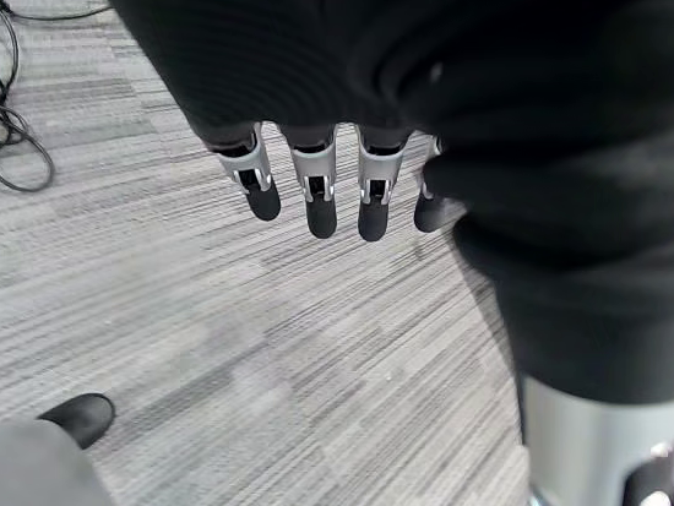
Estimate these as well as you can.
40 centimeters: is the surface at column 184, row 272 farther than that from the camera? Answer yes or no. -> yes
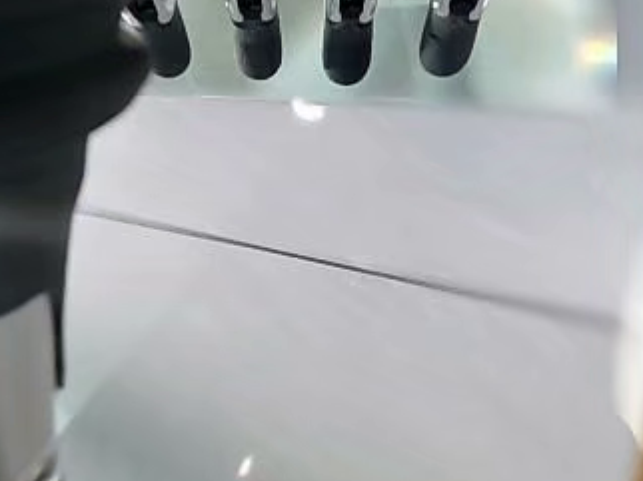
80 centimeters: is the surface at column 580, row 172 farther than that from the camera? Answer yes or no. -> no
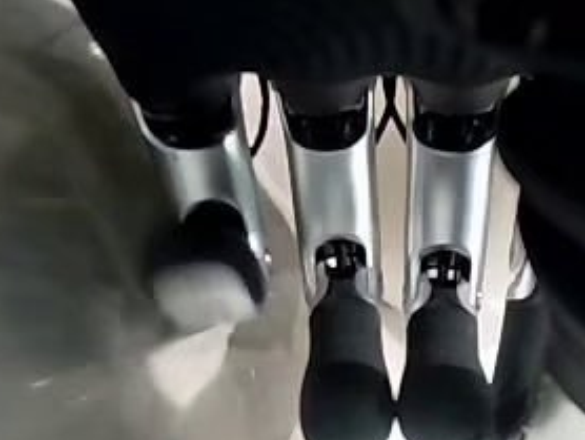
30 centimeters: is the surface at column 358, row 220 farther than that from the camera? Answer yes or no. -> no
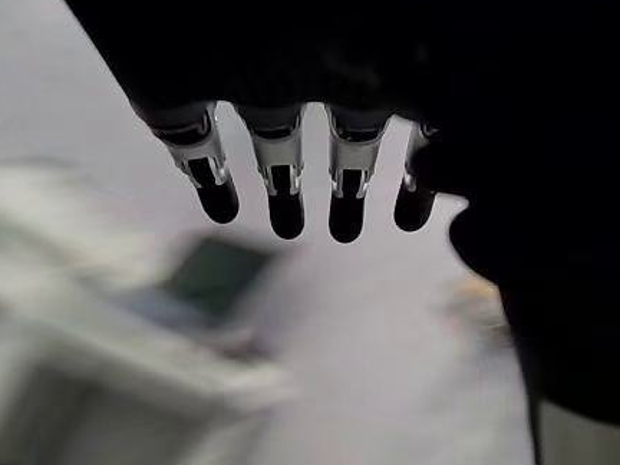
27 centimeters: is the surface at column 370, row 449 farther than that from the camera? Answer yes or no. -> yes
